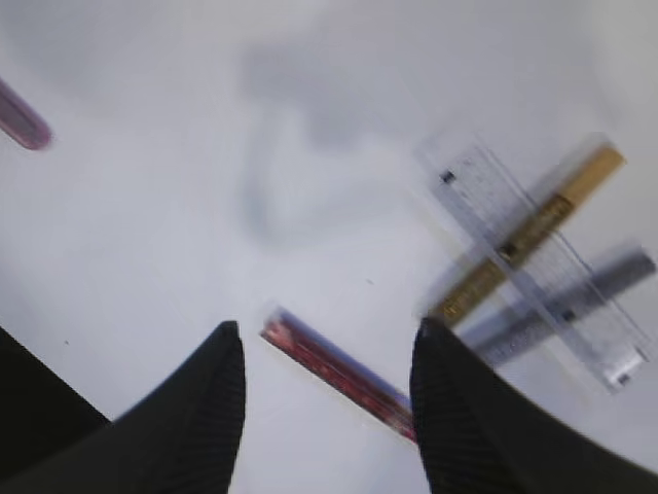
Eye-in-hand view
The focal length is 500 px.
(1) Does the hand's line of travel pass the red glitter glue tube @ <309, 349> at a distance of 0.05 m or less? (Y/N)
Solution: N
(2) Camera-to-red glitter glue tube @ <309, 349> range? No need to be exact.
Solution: approx. 0.27 m
